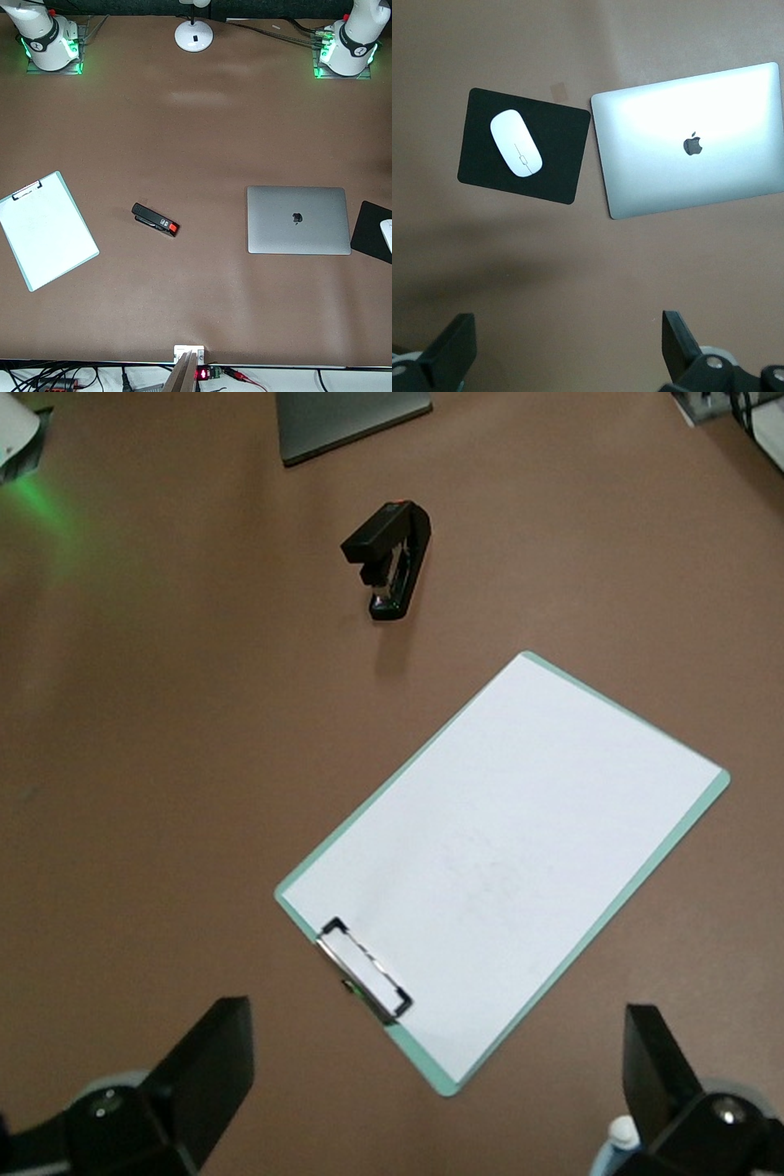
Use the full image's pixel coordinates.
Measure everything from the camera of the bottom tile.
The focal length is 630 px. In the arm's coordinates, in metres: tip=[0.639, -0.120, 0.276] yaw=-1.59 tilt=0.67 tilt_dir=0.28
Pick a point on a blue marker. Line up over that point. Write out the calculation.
Blue marker: pixel (616, 1141)
Going straight down, the gripper lands at: (568, 1089)
Gap right in the picture: about 0.032 m
Gap up in the picture: about -0.029 m
Picture right, in the arm's axes = (cos(yaw), sin(yaw)) = (cos(-1.59), sin(-1.59)) = (-0.019, -1.000)
Picture up, in the arm's axes = (-sin(yaw), cos(yaw)) = (1.000, -0.019)
Move = gap right * picture right + gap up * picture up = 0.032 * (-0.019, -1.000) + (-0.029) * (1.000, -0.019) = (-0.030, -0.031) m
Target = tip + move = (0.639, -0.120) + (-0.030, -0.031) = (0.609, -0.151) m
Length of the move = sqrt((-0.030)^2 + (-0.031)^2) = 0.043 m
Lined up before moving (within 0.02 m)? 0.043 >= 0.02, so no
